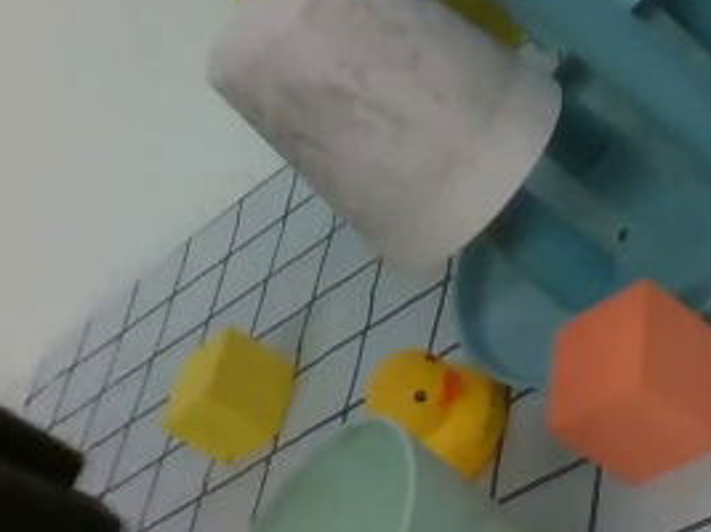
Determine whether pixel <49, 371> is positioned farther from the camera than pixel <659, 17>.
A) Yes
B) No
A) Yes
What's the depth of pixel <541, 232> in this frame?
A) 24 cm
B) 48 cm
B) 48 cm
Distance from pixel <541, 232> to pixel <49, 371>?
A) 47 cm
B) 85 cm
A) 47 cm
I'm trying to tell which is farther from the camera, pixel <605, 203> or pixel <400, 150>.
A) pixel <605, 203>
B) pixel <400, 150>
A) pixel <605, 203>
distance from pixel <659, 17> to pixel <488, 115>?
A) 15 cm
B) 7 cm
B) 7 cm
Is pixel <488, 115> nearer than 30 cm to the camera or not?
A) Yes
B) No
B) No
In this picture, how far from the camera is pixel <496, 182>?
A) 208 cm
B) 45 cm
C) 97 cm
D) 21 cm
B) 45 cm
